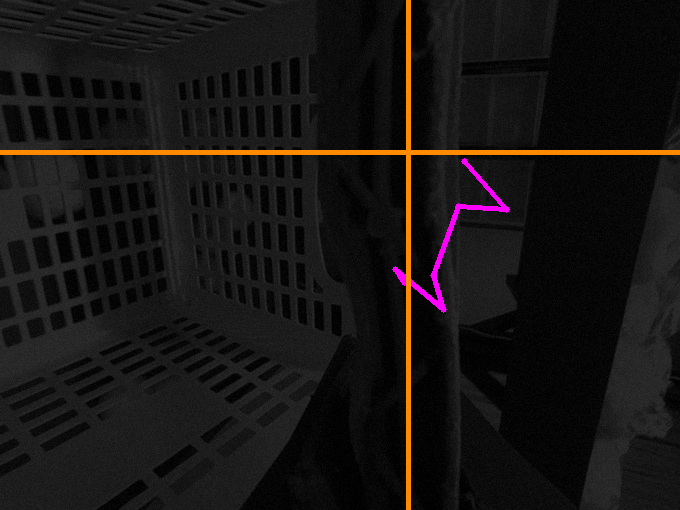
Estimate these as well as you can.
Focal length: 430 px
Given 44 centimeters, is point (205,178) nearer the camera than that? yes
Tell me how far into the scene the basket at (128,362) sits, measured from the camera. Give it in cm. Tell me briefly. Roughly 31.2 centimeters.
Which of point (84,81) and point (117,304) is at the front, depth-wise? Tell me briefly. Should be point (84,81).
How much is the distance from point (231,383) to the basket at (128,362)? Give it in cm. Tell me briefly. Around 8.3 centimeters, point to point.
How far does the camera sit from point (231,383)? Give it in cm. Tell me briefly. Maybe 29.5 centimeters.
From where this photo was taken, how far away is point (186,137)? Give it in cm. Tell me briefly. 33.2 centimeters or so.
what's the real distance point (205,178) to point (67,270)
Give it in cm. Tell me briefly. The distance is about 12.0 centimeters.
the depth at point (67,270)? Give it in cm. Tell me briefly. 30.5 centimeters from the camera.
